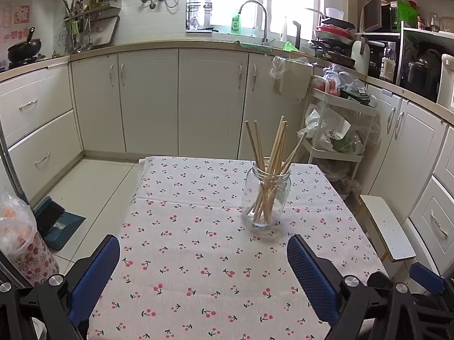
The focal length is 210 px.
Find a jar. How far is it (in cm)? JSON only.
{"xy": [260, 185], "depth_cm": 34.5}
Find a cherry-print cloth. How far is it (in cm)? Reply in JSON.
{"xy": [204, 291], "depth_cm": 27.0}
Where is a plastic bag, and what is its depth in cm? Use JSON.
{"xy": [31, 251], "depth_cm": 49.9}
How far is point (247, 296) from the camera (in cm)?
26.4
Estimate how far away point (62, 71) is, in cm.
96.9
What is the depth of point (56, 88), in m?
0.966
